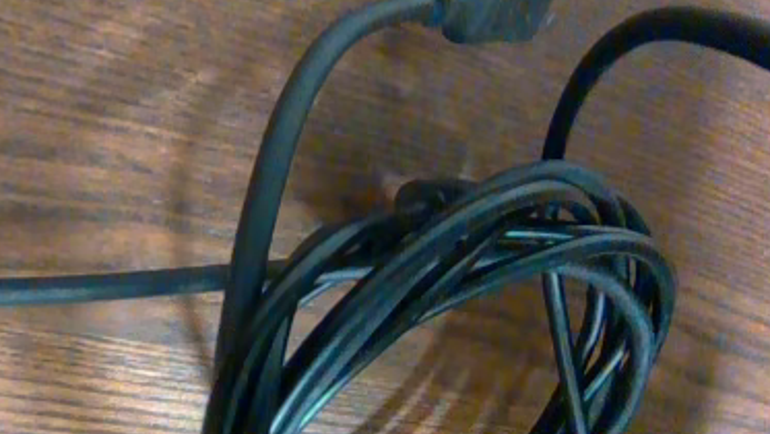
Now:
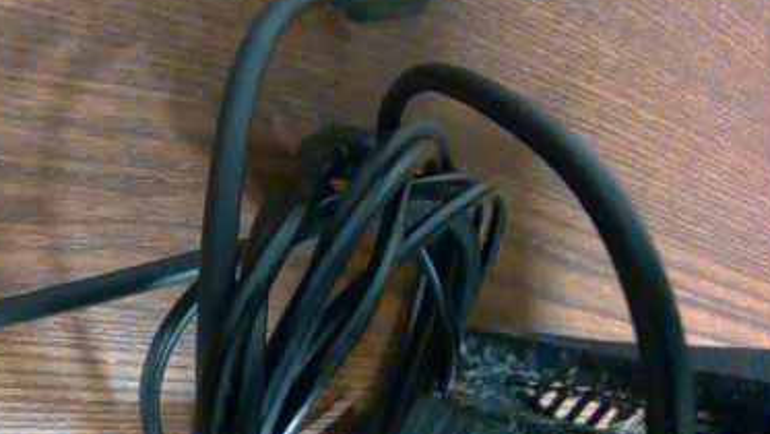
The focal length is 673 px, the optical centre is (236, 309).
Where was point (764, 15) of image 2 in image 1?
out of view
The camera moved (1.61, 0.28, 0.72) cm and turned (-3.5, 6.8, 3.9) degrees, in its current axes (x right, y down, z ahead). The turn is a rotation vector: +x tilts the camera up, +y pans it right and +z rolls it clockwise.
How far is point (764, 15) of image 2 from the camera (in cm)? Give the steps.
Match in image 1: out of view, so can't triangulate
Depth by eye ≈ 22.2 cm
